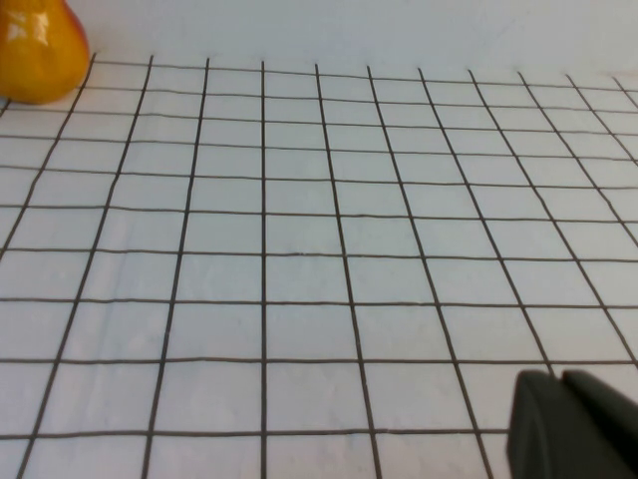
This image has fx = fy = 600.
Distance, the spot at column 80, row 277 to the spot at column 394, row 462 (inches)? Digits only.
7.6
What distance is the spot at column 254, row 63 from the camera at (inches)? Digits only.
21.9
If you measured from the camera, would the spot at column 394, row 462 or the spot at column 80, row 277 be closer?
spot at column 394, row 462
